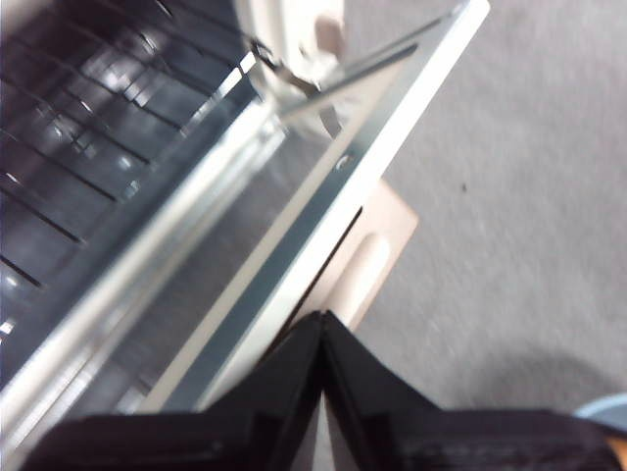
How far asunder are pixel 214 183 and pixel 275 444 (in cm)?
19.6

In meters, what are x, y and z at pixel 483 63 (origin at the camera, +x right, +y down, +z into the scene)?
(0.127, -0.136, 0.351)

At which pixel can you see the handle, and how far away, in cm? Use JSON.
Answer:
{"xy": [377, 250], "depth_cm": 13.8}

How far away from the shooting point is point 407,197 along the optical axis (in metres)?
0.31

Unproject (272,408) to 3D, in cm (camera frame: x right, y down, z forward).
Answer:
(-0.9, 3.1, 7.9)

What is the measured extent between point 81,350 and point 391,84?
193mm

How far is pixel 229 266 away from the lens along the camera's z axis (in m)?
0.29

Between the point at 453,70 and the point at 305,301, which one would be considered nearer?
the point at 305,301

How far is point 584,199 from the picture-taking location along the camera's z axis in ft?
0.99

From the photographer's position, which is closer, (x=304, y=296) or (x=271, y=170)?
(x=304, y=296)

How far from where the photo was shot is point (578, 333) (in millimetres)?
268

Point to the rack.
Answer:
(79, 129)

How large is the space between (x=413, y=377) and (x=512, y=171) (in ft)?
0.52

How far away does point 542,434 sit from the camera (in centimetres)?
5.3

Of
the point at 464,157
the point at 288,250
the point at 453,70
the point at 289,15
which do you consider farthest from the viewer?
the point at 453,70

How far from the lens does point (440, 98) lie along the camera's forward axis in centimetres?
33.9

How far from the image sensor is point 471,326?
0.27 meters

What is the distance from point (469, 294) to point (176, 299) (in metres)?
0.18

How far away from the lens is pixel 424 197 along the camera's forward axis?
0.31m
